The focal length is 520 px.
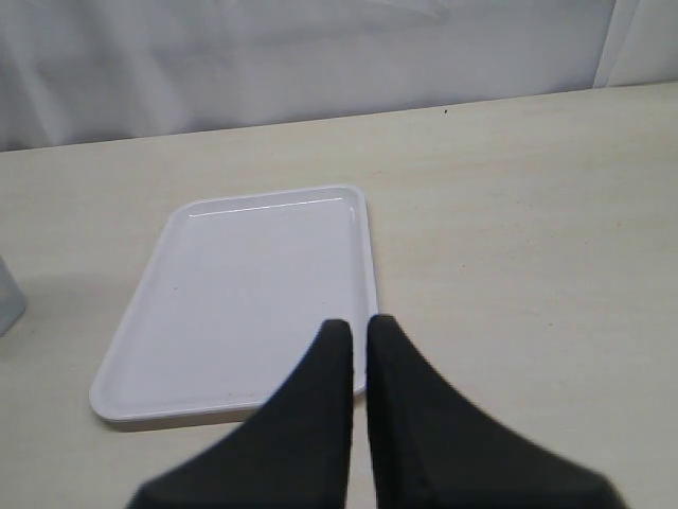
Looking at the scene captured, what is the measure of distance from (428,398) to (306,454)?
0.079ft

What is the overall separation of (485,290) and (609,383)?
101 millimetres

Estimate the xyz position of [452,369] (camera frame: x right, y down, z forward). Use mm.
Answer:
(71, 84, 323)

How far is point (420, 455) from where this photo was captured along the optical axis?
62 mm

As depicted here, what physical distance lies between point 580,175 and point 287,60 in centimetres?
38.2

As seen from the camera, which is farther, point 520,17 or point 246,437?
point 520,17

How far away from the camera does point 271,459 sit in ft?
0.201

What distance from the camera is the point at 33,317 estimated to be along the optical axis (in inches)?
16.57

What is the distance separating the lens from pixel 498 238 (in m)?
0.429

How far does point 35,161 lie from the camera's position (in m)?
0.711

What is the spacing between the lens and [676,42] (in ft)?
2.062

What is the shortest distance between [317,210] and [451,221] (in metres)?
0.130

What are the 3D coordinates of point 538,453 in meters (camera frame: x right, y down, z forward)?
(0.024, 0.026, 0.063)

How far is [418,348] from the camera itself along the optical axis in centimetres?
33.8

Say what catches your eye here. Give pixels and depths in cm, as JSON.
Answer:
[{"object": "tray", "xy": [255, 285], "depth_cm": 41.8}]

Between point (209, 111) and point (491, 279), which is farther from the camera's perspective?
point (209, 111)

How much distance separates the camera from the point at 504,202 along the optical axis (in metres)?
0.475

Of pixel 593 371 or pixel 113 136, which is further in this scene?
pixel 113 136
